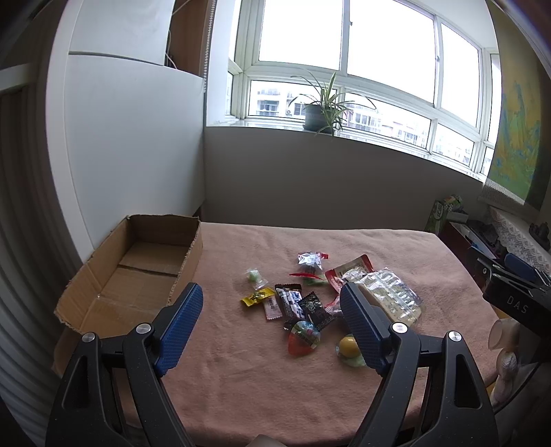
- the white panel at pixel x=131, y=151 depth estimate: 35 cm
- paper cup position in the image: not visible
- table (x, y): x=262, y=371
